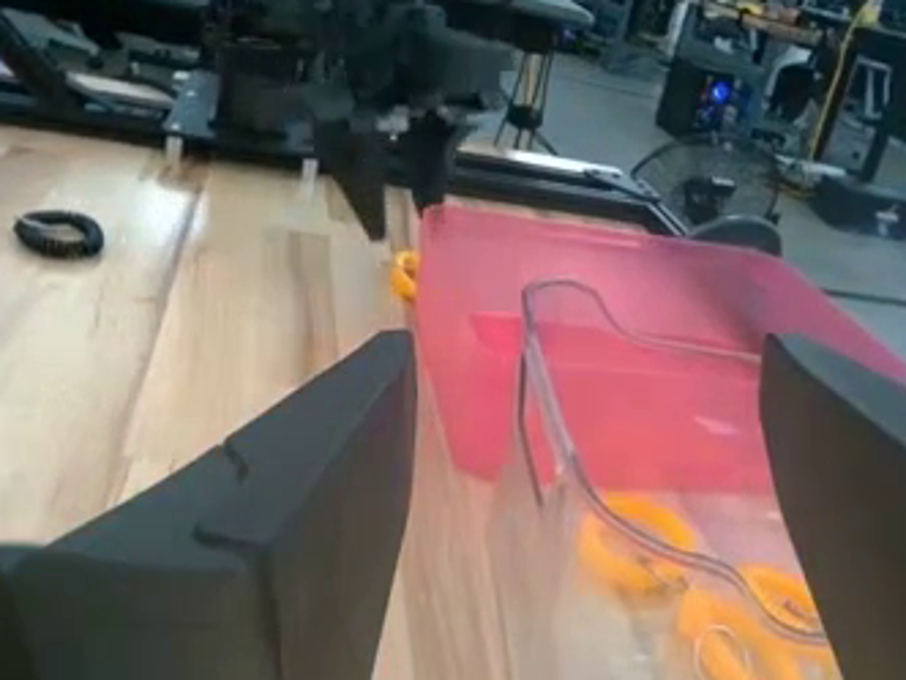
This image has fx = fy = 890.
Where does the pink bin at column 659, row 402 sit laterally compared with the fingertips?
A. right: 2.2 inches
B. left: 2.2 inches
A
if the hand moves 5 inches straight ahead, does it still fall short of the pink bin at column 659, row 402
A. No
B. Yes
B
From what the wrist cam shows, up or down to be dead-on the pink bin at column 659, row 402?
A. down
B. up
A
